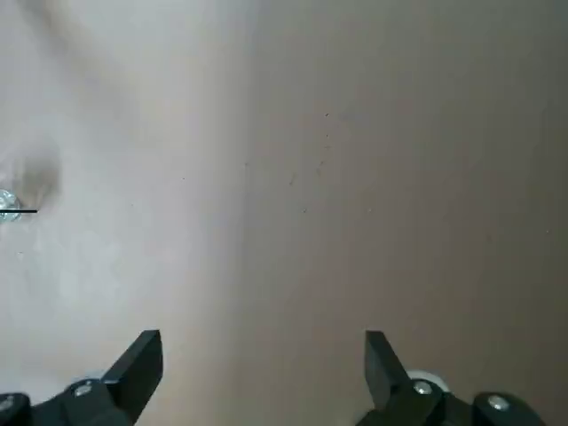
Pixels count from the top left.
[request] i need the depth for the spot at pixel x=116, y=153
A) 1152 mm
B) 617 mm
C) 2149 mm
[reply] B
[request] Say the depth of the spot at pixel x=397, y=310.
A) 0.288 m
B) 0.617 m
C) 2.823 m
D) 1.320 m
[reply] B
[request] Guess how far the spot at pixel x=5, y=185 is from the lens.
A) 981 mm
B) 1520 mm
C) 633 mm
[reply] C
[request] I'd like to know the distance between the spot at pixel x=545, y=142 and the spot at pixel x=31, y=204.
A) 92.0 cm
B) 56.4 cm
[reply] A
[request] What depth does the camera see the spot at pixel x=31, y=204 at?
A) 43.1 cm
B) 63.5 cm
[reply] B
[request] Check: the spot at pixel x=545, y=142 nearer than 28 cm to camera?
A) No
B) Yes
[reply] A
